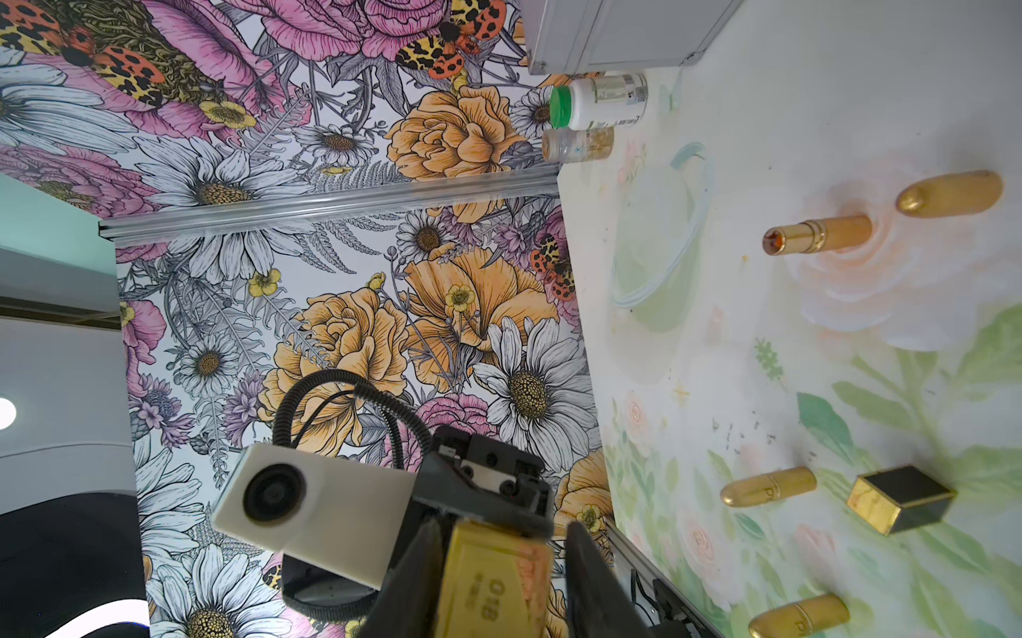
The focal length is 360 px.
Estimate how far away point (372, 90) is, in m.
0.527
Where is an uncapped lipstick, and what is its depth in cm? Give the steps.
Location: (813, 234)
Edges: (762, 242), (873, 230)
Span in the image = sqrt((873 - 762)^2 + (242 - 230)^2) = 112 px
True span ≈ 6.8 cm
Depth = focal length * true span / span in the image = 360 * 6.8 / 112 = 21.9 cm
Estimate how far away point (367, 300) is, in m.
0.792
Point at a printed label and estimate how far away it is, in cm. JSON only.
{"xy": [486, 590], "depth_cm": 8.0}
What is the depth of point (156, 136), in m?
0.560
